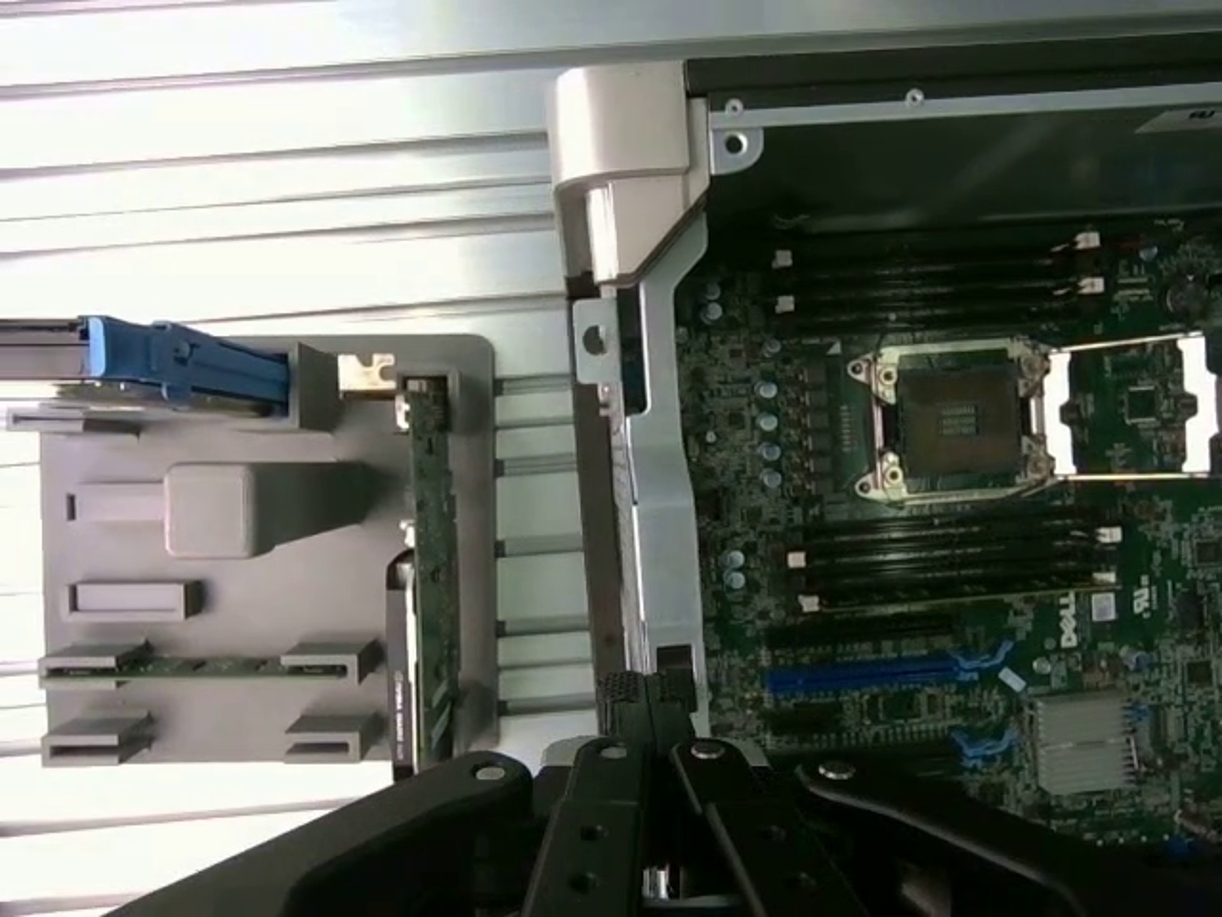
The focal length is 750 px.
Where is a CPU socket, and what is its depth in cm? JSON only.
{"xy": [957, 405], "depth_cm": 35.3}
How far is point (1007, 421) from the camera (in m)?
0.353
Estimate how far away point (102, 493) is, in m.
0.349
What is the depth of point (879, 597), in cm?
34.9
